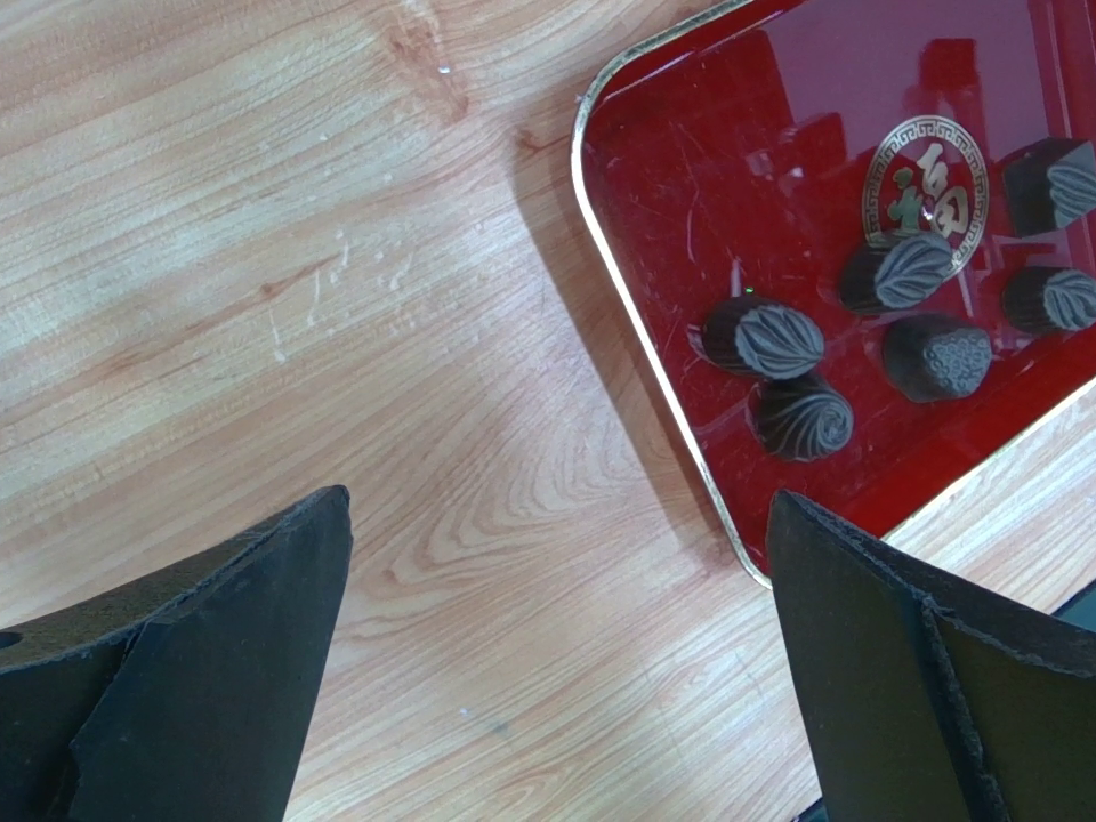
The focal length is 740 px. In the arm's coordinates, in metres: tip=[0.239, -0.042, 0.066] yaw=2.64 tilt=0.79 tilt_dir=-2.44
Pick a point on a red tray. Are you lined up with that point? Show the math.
Red tray: pixel (714, 137)
Where the gripper would land if lowered straight down: (483, 453)
Gap right in the image ≈ 0.067 m
Gap up in the image ≈ 0.090 m
Image right, in the arm's axes = (cos(yaw), sin(yaw)) = (cos(2.64), sin(2.64)) = (-0.877, 0.481)
Image up, in the arm's axes = (-sin(yaw), cos(yaw)) = (-0.481, -0.877)
Move = gap right × image right + gap up × image up = 0.067 × (-0.877, 0.481) + 0.090 × (-0.481, -0.877) = (-0.102, -0.047) m
Target = tip + move = (0.239, -0.042) + (-0.102, -0.047) = (0.137, -0.089) m
Distance to move = √((-0.102)² + (-0.047)²) = 0.112 m
Lined up (within 0.02 m)? 0.112 ≥ 0.02, so no
